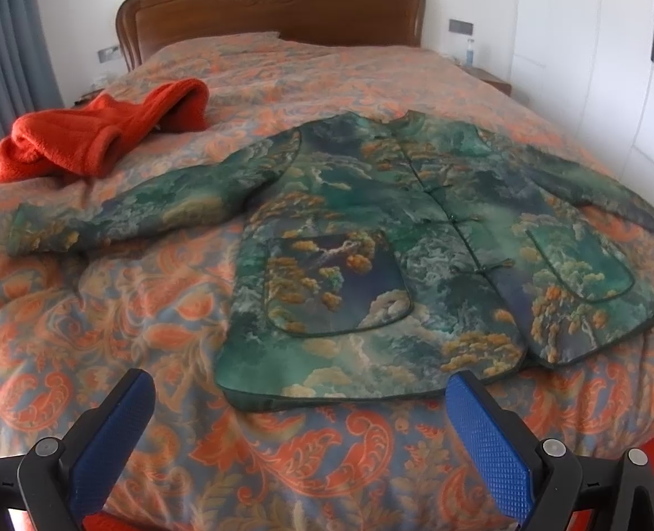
<question>If you measured straight from the spot at column 453, row 30 to the spot at column 5, row 272 with a ruler, what would you get?</question>
<answer>224 cm</answer>
<question>Tell me the distance from the viewpoint to the spot at column 446, row 520.</question>
<answer>22 cm</answer>
<question>Can you tell how far the spot at column 5, row 272 is from the camera?</question>
<answer>31 cm</answer>
<question>Which one is less deep in the scene, the spot at column 45, row 276 or the spot at column 364, row 8?</question>
<answer>the spot at column 45, row 276</answer>
<question>Along the viewing direction, how far away is the spot at column 36, row 274?</question>
<answer>34 cm</answer>
<question>between the spot at column 190, row 399 and the spot at column 453, row 30 which is further from camera</question>
<answer>the spot at column 453, row 30</answer>
<question>Not the pixel distance, the real one: how far is the spot at column 364, row 8 from the spot at column 45, row 276?</question>
<answer>215 cm</answer>
